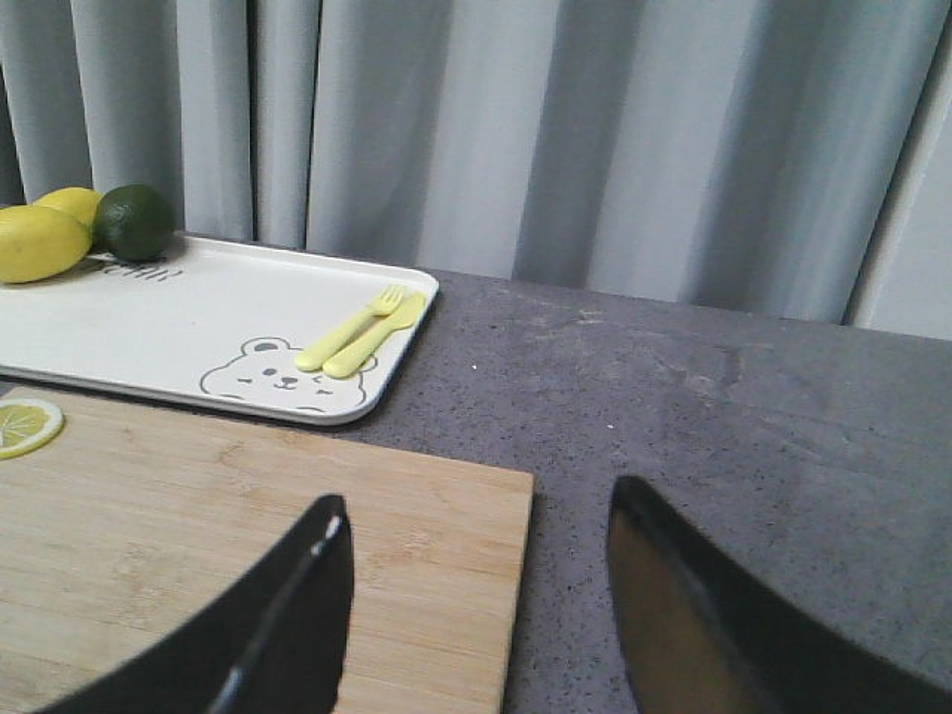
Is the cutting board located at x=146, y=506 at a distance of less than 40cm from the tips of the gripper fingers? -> Yes
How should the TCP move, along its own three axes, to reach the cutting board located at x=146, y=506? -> Left: 16.9cm, down: 13.9cm, forward: 22.1cm
